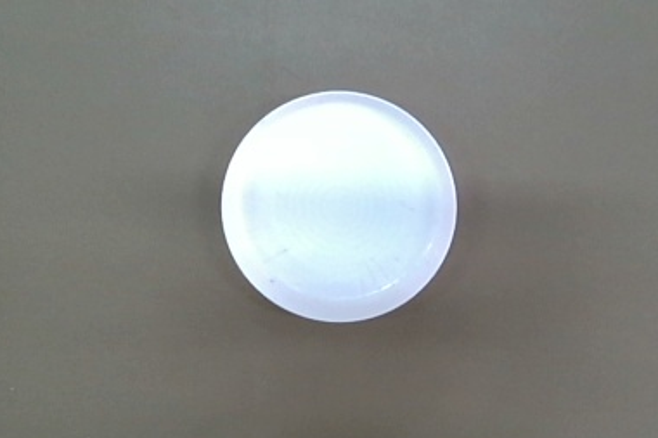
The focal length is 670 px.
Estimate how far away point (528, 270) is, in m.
0.560
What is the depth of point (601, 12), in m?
0.513
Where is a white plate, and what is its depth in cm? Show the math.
Location: (340, 206)
Endpoints: (222, 206), (456, 206)
Size in pixels = 456 − 222 = 234 px
Physical size ≈ 18.5 cm
Distance from the camera = focal length × physical size ÷ size in pixels = 670 × 18.5 ÷ 234 = 53.0 cm
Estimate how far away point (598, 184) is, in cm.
54.4
